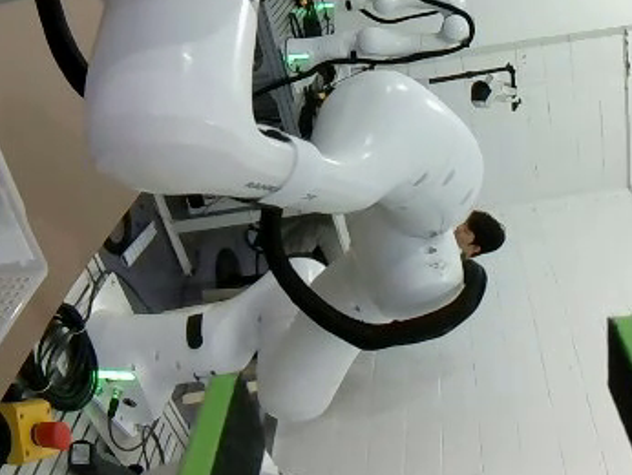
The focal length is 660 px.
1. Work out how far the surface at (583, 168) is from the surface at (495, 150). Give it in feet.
1.9 feet
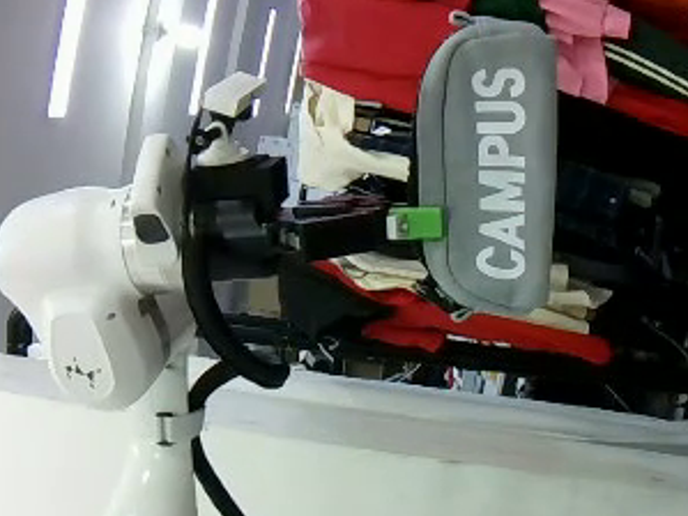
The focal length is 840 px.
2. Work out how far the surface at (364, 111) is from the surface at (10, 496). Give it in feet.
4.0 feet
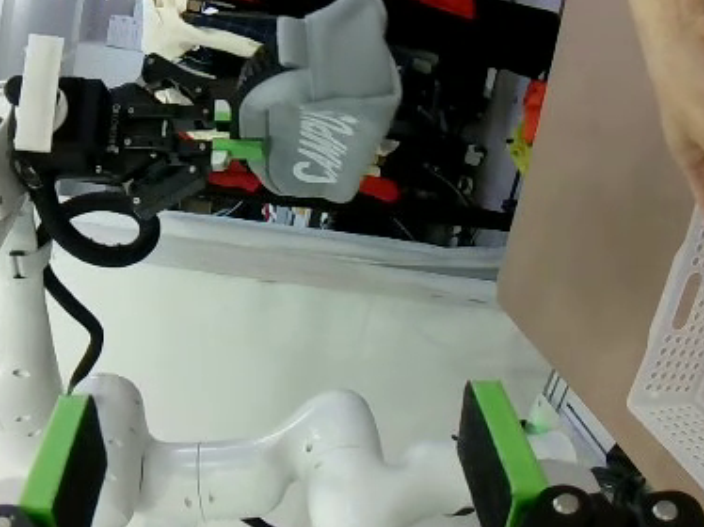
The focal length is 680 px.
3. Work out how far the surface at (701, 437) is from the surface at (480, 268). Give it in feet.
6.0 feet
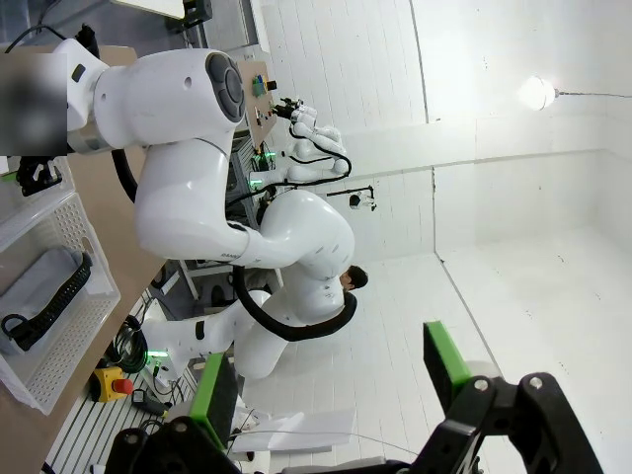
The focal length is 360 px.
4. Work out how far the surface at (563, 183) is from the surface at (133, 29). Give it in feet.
15.3 feet
